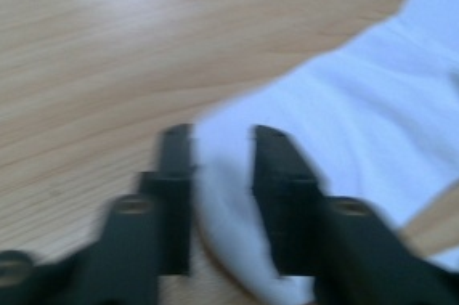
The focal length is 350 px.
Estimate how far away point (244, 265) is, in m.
0.130
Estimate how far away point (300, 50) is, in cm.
17.5
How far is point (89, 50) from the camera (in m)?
0.168
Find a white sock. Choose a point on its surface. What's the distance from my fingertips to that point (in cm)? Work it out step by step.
Where the fingertips would meet: at (230, 183), depth ≈ 11.2 cm
White sock: at (405, 106), depth ≈ 15.6 cm
Ahead = object depth − fingertip depth = 15.6 − 11.2 = 4.4 cm
Right of the fingertips ≈ 8.3 cm
Down from the fingertips ≈ -3.2 cm
Distance = √(ahead² + right² + down²) = √(4.4² + 8.3² + (-3.2)²) = 9.9 cm
